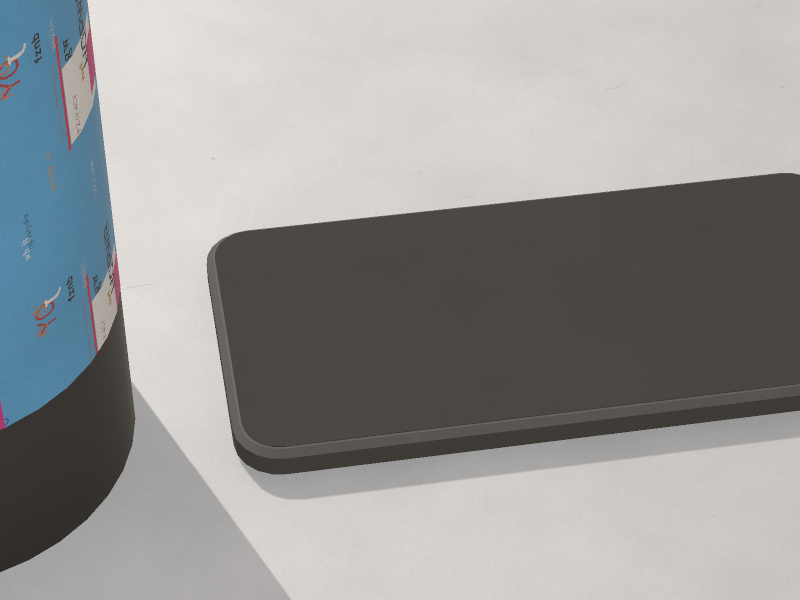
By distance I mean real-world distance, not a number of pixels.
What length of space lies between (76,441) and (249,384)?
48 mm

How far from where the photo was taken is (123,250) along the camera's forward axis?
0.489m

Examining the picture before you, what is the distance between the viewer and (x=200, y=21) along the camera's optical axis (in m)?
0.556

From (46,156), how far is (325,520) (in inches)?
4.24

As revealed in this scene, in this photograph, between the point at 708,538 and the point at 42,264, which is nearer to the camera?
the point at 42,264

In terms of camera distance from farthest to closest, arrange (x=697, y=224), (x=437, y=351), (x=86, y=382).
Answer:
1. (x=697, y=224)
2. (x=437, y=351)
3. (x=86, y=382)

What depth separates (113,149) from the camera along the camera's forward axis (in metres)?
0.516

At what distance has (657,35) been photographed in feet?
1.817

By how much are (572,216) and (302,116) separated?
82 millimetres

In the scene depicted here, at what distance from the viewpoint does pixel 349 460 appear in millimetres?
436

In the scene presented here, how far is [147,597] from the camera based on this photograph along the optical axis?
16.24 inches

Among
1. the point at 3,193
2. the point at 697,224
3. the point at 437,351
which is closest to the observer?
the point at 3,193

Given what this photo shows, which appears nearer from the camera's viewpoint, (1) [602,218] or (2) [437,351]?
(2) [437,351]

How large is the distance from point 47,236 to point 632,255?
0.158 meters

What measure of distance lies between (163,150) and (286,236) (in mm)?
54

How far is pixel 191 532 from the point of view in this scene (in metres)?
0.425

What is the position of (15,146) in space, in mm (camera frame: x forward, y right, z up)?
(354, -67, 27)

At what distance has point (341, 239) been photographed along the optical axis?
480mm

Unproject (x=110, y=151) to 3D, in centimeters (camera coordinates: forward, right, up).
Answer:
(51.6, -7.3, 3.8)

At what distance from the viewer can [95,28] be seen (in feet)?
1.817

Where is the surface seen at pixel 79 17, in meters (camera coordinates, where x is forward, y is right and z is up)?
(0.363, -0.057, 0.050)

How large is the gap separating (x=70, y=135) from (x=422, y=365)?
0.112 meters
